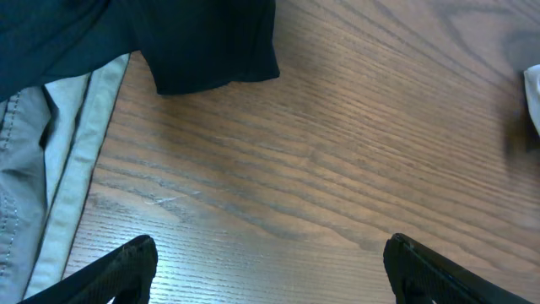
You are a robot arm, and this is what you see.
Prompt: For alignment with the black garment at [201, 39], what lateral step should the arm take (cm)? Return JSON. Positive means right.
Response: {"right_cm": -4.7}

Prompt: For alignment with the grey garment at [25, 109], what lateral step should the arm take (cm)? Return JSON. Use signs: + is right.
Response: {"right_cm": -14.0}

Prompt: Report the distance the grey garment at [25, 109] lies ahead of the fingertips along the gripper's heading. Use cm. Return JSON.
Response: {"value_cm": 7.8}

Prompt: What is the forward (approach-axis) distance from the jaw tips to the black garment at [201, 39] (cm)? Return JSON.
Response: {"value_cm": 12.5}

Prompt: on the wrist cam picture how far up or down is the grey garment at [25, 109] from where the fingers aim
Use cm. Return JSON. Use signs: + is down.
Response: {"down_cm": -2.6}

